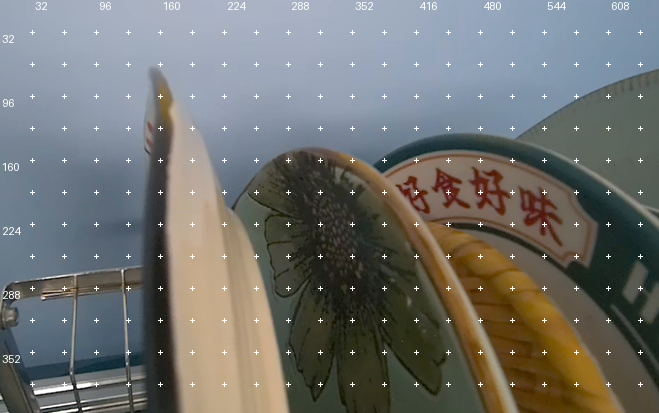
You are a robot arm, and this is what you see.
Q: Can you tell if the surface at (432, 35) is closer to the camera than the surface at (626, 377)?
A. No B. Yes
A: A
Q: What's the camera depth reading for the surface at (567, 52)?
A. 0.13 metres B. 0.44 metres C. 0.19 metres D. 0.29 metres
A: B
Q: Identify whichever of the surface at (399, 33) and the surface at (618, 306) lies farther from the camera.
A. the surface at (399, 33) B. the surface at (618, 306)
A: A
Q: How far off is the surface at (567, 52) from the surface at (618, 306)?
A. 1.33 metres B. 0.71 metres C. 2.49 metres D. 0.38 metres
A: D
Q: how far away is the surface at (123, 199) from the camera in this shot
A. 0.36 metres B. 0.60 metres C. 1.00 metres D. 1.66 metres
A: A
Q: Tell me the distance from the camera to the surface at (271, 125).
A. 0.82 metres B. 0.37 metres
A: B
